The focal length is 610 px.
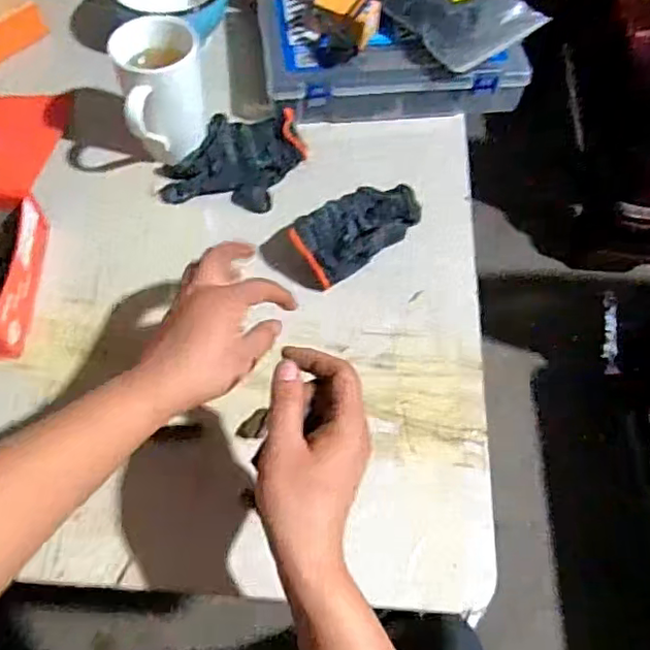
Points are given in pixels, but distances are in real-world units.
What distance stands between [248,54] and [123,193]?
242 millimetres

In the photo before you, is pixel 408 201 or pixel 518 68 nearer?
pixel 408 201

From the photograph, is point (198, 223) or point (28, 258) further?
point (198, 223)

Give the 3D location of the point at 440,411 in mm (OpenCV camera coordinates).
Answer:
(101, 76, 539)

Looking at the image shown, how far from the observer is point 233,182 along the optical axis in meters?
0.639

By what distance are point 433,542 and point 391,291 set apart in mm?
232

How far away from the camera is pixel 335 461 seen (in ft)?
1.192

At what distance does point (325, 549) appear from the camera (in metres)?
0.353

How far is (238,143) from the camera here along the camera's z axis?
0.641 meters

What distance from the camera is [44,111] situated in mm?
688

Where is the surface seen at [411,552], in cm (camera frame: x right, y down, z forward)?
(6.8, 17.8, 47.9)

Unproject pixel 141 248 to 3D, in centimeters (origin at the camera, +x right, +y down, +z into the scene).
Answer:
(-18.7, -7.8, 62.1)

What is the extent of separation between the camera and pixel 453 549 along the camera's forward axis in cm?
48.4

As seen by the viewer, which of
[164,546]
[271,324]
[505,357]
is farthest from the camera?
[505,357]

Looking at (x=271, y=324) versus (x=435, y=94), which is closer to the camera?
(x=271, y=324)

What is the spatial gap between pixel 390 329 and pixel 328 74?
29.1 cm

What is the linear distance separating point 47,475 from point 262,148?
43.0cm

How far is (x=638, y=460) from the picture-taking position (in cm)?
99.8

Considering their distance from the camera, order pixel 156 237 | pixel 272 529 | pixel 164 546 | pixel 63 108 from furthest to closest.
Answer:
pixel 164 546 > pixel 63 108 > pixel 156 237 > pixel 272 529

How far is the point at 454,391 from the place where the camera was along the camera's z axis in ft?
1.799

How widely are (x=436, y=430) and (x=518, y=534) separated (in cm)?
51.7

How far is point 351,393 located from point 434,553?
180 mm

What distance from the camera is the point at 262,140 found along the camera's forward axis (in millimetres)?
654
